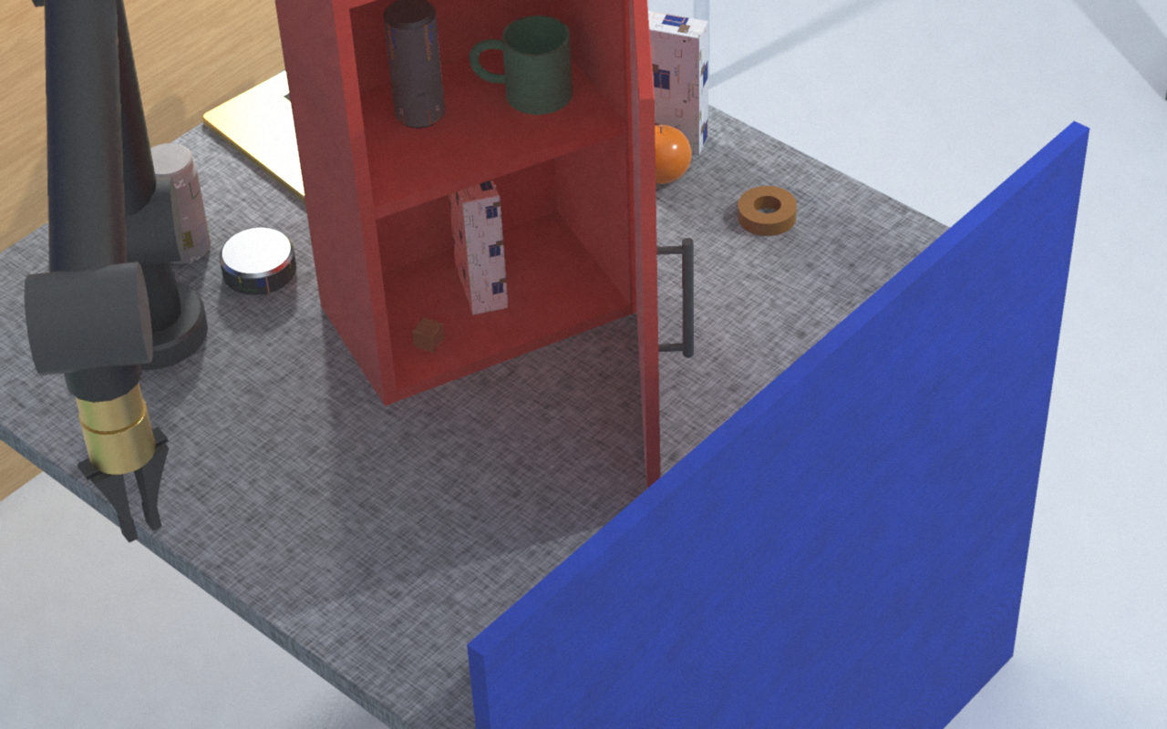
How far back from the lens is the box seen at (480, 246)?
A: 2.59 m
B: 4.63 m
A: 2.59 m
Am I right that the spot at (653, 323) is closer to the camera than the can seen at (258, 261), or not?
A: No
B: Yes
B: Yes
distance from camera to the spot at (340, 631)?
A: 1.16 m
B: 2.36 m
B: 2.36 m
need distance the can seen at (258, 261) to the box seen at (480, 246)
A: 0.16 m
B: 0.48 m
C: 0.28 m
C: 0.28 m
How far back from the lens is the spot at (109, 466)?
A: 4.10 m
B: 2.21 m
B: 2.21 m
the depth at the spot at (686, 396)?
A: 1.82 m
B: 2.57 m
B: 2.57 m
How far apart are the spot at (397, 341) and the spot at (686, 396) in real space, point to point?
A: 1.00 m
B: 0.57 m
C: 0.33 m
C: 0.33 m
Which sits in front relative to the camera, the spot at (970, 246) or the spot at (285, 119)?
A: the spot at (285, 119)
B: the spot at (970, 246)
B: the spot at (970, 246)
